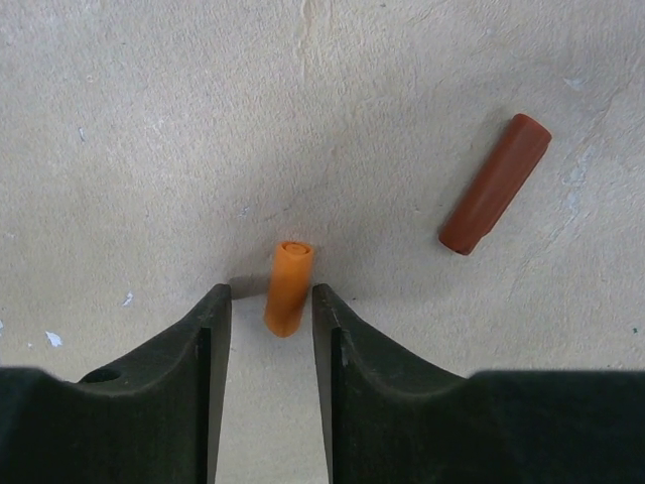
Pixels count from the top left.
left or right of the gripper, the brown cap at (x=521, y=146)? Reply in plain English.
It's right for the brown cap at (x=521, y=146).
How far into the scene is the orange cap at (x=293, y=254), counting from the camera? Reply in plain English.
Approximately 14.0 cm.
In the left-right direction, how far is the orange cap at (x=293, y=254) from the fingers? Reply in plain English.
Best guess: 0.7 cm right.
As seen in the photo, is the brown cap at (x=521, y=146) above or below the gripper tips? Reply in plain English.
In the photo, the brown cap at (x=521, y=146) is above the gripper tips.
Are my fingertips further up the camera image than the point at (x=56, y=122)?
No.
